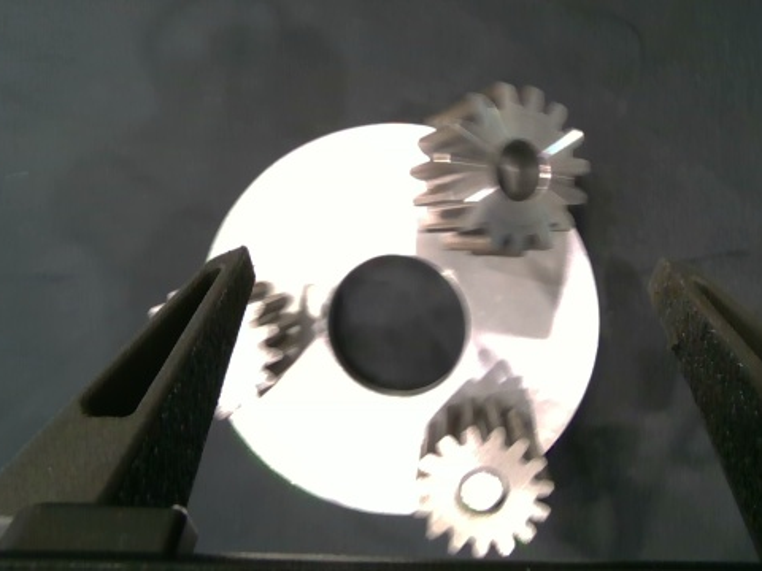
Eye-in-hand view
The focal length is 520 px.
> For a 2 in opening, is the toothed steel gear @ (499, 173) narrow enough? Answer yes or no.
yes
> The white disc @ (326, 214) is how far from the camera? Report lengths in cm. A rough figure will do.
18 cm
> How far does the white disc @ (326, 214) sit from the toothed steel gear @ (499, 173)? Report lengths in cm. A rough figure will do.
7 cm
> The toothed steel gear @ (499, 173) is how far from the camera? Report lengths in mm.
127 mm
